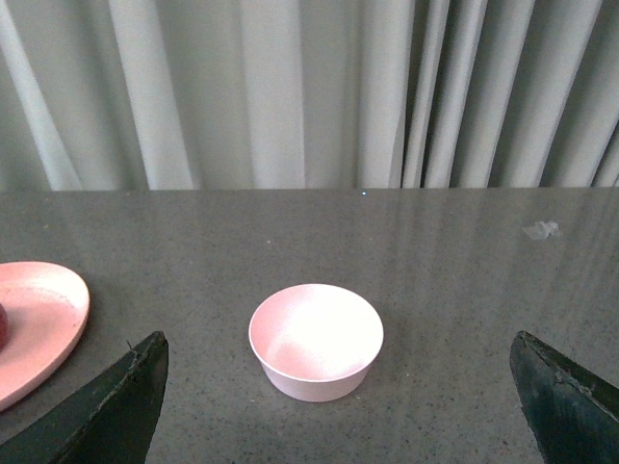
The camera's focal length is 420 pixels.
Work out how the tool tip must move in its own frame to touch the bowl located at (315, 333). Right: 0.1 in; down: 8.7 in; forward: 10.1 in.
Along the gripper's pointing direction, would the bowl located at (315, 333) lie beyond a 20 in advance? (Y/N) N.
